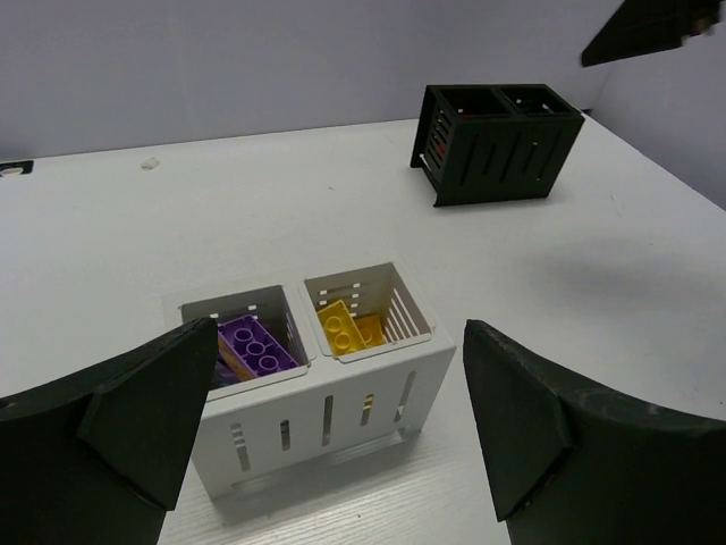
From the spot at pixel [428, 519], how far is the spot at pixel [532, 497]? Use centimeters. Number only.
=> 30.3
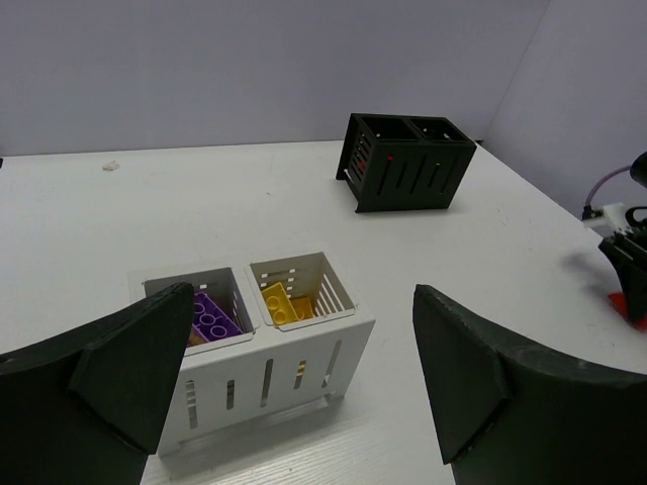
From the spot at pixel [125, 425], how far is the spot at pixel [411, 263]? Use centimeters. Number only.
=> 54.1
